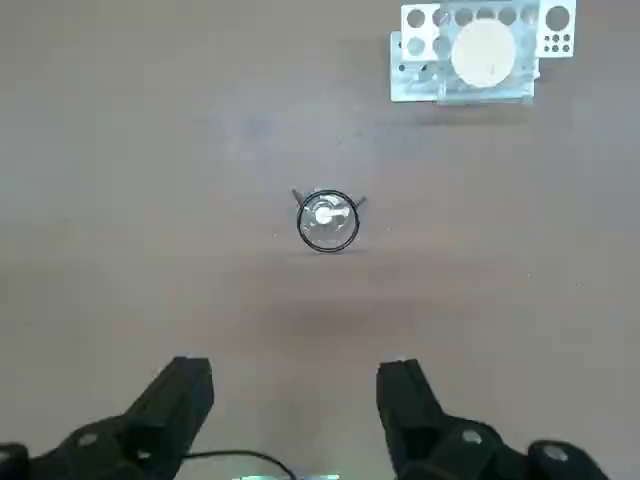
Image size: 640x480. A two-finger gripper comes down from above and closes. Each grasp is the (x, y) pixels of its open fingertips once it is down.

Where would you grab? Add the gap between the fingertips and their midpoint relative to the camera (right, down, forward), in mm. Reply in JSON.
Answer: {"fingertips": [[294, 224], [360, 215]], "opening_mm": 90, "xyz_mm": [6, -33, 528]}

